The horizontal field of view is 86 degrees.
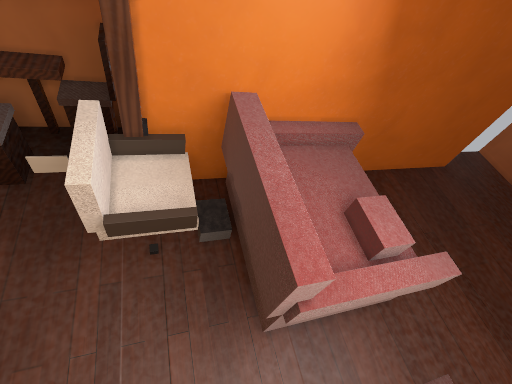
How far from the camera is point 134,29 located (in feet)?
4.68

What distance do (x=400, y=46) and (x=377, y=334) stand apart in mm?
2060

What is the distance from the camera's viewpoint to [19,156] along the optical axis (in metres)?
2.04

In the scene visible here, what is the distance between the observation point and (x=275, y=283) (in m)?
1.31

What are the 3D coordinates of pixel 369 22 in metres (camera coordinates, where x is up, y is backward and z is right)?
(1.057, -1.725, 0.708)

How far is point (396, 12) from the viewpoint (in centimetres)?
171.7

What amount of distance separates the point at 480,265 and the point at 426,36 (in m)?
2.17

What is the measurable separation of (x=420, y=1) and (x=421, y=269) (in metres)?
1.63

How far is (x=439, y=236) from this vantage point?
9.096 ft

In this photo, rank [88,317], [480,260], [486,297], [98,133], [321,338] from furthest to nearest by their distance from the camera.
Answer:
[480,260] → [486,297] → [321,338] → [88,317] → [98,133]

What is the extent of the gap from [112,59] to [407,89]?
2168mm

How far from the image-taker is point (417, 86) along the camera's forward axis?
2.28 m

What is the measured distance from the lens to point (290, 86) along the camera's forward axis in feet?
6.43

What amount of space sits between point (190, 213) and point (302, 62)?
1.22 m

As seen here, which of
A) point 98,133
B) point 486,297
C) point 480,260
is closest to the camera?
point 98,133

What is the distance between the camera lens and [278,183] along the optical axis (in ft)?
4.61

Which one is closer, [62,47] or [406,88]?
[62,47]

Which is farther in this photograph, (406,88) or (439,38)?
(406,88)

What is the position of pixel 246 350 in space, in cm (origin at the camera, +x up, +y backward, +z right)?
(-101.1, -176.4, -6.1)

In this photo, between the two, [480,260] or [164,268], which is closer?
[164,268]

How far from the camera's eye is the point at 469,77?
235.1 cm

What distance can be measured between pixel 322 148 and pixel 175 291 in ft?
5.18

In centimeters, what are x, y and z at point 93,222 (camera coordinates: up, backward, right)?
(-15.9, -144.2, -84.8)
